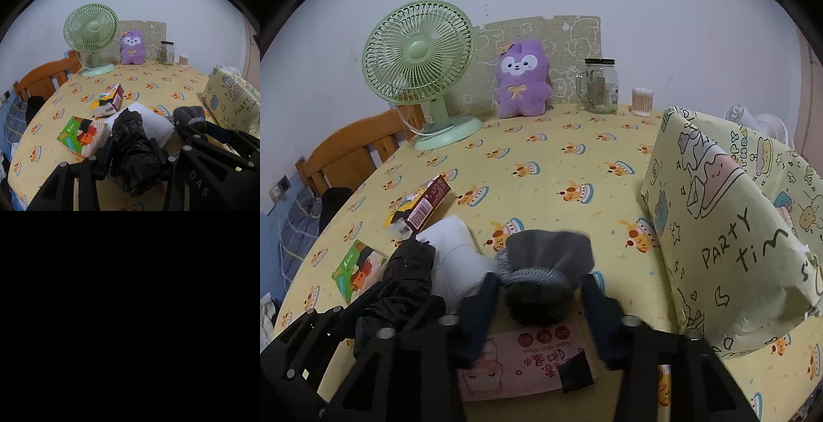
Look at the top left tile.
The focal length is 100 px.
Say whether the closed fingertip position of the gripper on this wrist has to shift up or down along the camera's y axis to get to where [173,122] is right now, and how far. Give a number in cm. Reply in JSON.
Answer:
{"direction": "up", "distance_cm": 2.1}

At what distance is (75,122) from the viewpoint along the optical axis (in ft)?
0.460

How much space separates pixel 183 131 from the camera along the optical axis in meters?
0.112

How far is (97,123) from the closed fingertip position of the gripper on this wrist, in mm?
52

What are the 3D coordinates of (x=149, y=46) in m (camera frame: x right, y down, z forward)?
(0.117, -0.424, 0.518)

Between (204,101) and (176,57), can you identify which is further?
(176,57)

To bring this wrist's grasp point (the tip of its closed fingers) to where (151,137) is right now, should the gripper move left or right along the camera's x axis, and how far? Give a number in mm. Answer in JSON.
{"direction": "right", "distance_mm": 26}

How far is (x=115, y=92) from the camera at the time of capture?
0.187 metres

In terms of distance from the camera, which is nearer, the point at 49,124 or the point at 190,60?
the point at 49,124

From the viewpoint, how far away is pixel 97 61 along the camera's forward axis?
412 millimetres

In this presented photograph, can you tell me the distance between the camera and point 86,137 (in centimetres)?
12.3

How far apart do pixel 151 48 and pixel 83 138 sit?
634 millimetres

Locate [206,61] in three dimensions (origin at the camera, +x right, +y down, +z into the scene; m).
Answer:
(0.612, -0.419, 0.553)

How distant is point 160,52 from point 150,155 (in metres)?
0.552

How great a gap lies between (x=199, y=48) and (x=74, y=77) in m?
0.851

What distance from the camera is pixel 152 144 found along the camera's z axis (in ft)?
0.298

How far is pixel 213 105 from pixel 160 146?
161 millimetres

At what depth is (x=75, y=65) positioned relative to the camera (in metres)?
0.525

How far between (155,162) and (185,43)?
75.3 centimetres

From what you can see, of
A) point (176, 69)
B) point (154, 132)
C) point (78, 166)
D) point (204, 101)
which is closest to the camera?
point (78, 166)

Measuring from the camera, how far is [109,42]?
32.8 cm

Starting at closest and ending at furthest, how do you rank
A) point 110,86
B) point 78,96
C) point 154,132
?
point 154,132, point 78,96, point 110,86

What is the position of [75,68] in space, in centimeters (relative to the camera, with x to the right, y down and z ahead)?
(-36.4, -29.9, 53.9)

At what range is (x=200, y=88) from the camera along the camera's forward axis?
0.272 meters

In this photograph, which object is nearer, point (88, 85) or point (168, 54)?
point (88, 85)

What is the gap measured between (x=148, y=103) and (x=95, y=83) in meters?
0.208

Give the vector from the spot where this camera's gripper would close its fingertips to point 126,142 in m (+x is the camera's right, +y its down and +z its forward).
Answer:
(-0.004, -0.007, -0.037)
